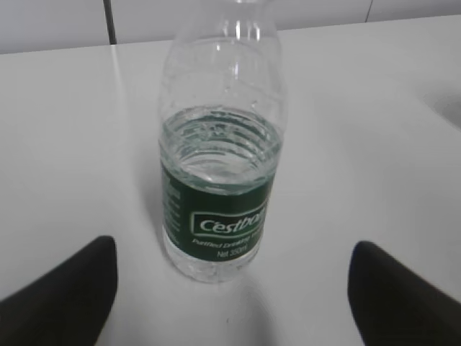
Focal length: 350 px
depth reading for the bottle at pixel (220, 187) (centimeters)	15.1
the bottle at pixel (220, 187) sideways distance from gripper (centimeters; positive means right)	-0.7
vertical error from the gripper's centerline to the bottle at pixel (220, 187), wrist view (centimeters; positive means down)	-0.8
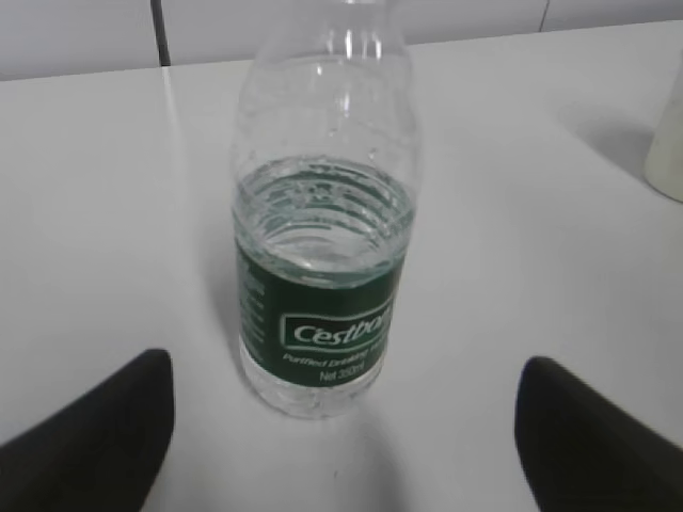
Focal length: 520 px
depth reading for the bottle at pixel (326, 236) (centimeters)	15.3
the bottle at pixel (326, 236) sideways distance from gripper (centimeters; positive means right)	-0.7
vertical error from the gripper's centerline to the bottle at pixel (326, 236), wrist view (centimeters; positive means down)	-1.8
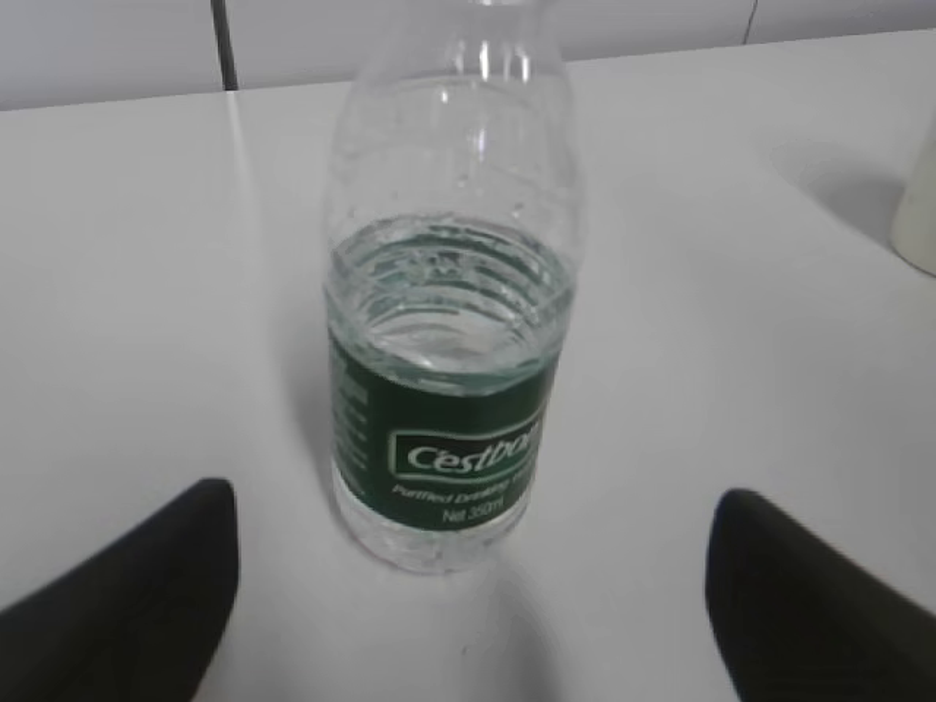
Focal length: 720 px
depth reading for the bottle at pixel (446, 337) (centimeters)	15.3
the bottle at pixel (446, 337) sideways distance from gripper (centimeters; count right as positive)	-0.7
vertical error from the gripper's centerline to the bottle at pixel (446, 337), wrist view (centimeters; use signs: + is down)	-1.6
